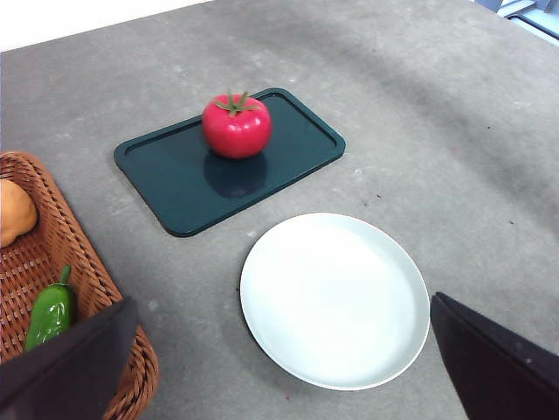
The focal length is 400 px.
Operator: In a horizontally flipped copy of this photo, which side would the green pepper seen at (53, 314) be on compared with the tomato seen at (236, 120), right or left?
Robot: Right.
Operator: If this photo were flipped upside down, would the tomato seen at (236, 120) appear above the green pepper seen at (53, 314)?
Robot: No.
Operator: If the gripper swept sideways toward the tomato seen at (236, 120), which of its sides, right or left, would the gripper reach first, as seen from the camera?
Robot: Right.
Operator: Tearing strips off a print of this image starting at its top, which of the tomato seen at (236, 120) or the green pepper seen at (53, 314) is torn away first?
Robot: The tomato.
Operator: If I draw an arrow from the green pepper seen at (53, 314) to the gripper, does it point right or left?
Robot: Right.
